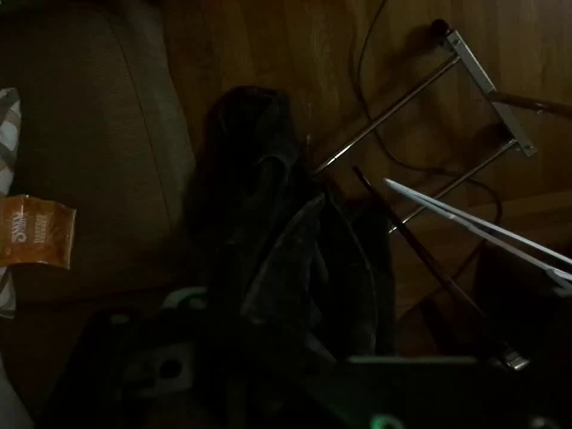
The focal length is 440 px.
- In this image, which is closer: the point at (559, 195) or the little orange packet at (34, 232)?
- The little orange packet at (34, 232)
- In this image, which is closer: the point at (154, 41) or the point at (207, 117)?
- The point at (154, 41)
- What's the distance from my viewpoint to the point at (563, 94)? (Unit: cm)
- Approx. 117.2 cm
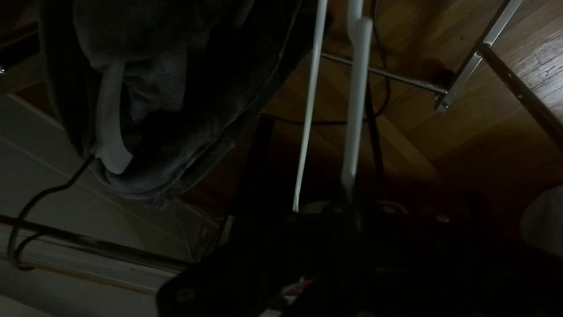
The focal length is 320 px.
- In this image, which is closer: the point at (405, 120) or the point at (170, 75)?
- The point at (170, 75)
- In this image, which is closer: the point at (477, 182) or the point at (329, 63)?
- The point at (329, 63)
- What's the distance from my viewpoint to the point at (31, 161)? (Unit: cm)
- Approx. 104.7 cm
